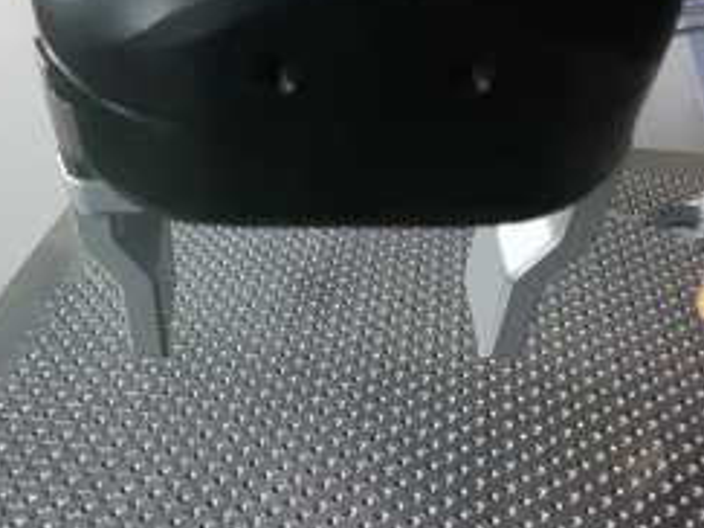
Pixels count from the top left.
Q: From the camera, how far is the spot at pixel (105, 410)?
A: 0.636 metres
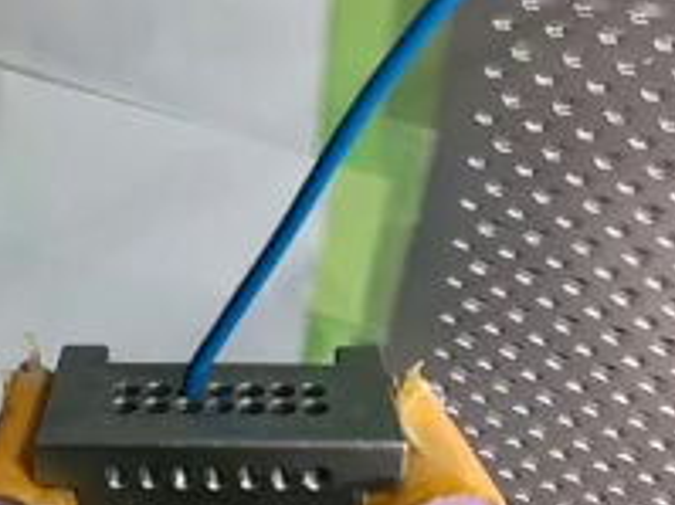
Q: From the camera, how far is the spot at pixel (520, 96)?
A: 0.432 metres
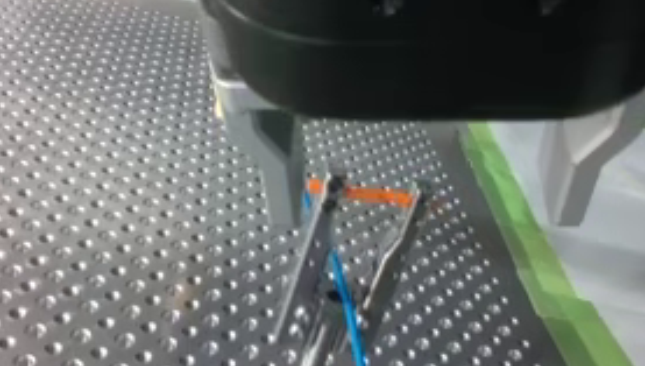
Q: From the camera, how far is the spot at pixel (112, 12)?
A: 0.715 metres
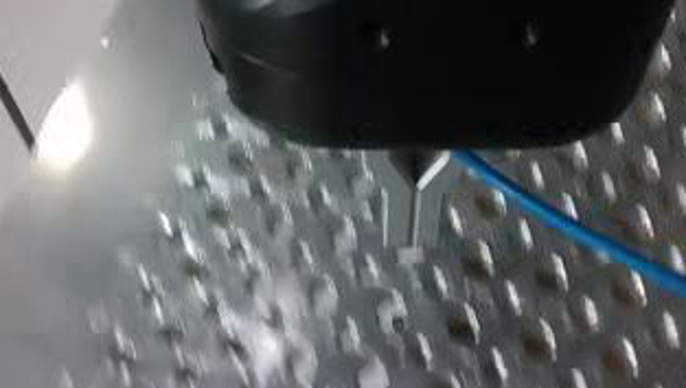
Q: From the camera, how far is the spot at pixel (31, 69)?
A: 0.268 metres
